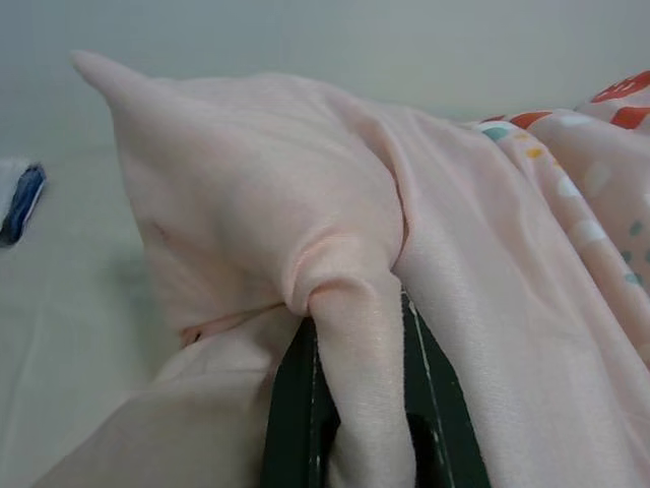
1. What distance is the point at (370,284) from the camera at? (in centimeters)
approx. 7.5 cm
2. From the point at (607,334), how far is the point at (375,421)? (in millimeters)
approx. 101 mm
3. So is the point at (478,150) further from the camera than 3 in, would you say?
yes
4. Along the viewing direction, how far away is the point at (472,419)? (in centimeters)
approx. 8.2 cm
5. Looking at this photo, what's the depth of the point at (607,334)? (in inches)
approx. 5.0 in
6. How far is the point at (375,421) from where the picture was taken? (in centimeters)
approx. 6.5 cm
